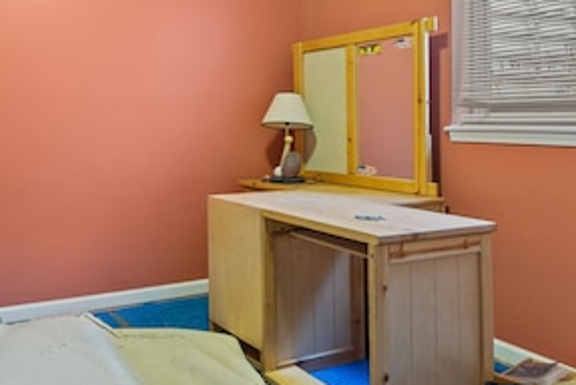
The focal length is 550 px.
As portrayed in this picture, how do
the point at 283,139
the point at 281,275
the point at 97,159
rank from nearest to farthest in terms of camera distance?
the point at 281,275
the point at 97,159
the point at 283,139

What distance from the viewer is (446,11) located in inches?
114

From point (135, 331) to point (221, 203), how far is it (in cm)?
72

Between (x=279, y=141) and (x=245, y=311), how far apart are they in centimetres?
152

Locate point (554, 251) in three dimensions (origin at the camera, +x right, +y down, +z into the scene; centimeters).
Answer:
(107, 22, 267)

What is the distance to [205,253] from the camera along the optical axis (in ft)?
11.7

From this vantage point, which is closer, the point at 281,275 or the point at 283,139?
the point at 281,275

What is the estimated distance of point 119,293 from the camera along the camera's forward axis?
319cm

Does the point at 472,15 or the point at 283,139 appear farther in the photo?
the point at 283,139

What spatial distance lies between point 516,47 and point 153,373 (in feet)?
7.03

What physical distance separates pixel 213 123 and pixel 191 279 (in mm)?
1001

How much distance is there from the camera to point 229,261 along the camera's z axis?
267 cm

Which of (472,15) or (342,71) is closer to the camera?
(472,15)

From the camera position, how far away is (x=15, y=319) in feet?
9.20

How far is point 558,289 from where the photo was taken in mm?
2677

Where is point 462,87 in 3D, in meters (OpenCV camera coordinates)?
(0.82, -0.54, 2.91)

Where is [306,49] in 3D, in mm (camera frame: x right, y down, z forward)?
(99, -945, 3599)

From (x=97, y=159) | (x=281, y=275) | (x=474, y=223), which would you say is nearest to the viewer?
(x=474, y=223)

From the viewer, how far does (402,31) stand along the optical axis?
300 centimetres

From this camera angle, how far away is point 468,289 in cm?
216

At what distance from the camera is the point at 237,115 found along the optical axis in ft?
11.8

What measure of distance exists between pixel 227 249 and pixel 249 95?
1333 millimetres

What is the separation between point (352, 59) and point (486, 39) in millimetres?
749
